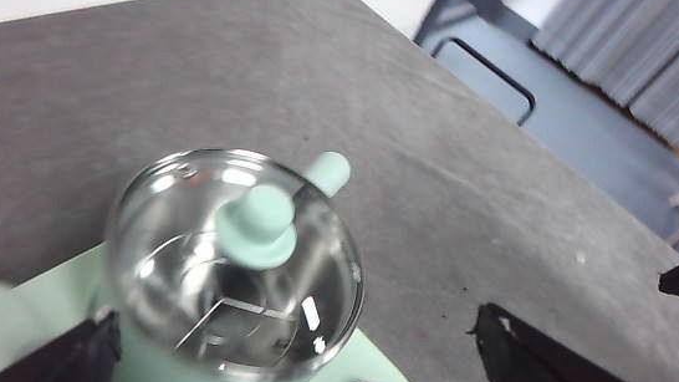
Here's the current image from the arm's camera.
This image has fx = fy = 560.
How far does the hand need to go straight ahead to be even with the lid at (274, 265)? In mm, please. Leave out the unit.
192
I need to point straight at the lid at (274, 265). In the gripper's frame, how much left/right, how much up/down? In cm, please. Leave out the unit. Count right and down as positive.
[-1.6, 8.9]
